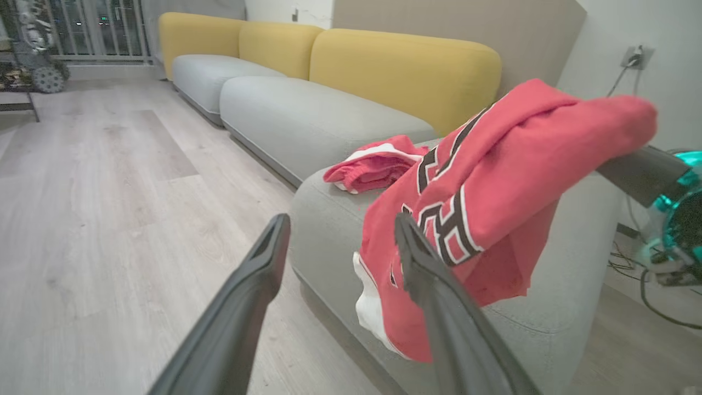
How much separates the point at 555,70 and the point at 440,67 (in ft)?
1.687

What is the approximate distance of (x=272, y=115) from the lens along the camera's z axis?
3.802 feet

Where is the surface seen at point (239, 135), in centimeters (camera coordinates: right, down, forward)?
(-60.4, -29.4, 147.9)

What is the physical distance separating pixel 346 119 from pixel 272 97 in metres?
0.444

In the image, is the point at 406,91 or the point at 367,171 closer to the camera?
the point at 367,171

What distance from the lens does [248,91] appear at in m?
1.350

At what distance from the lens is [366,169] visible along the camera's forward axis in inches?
19.58

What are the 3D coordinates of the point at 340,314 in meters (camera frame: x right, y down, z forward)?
(-0.017, 0.254, 0.536)

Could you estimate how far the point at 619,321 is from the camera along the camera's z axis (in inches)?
31.13

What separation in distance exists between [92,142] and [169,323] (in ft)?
4.374

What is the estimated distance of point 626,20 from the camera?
3.241 feet

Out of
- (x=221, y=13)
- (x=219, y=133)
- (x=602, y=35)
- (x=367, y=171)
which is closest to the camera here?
(x=367, y=171)

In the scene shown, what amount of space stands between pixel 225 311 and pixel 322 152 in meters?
0.861

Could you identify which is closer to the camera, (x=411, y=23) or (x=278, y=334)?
(x=278, y=334)

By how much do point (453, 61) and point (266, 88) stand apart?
0.869 meters

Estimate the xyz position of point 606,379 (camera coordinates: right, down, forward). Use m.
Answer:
(0.647, 0.481, 0.618)

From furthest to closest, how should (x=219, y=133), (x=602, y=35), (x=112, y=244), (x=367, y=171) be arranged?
1. (x=219, y=133)
2. (x=602, y=35)
3. (x=112, y=244)
4. (x=367, y=171)

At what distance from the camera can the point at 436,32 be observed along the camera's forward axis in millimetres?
1395

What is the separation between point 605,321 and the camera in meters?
0.785

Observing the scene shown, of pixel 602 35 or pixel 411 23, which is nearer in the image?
pixel 602 35

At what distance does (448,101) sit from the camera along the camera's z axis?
1.138 meters

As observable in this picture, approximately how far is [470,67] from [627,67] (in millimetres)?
640

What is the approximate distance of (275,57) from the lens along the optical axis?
213.6 cm
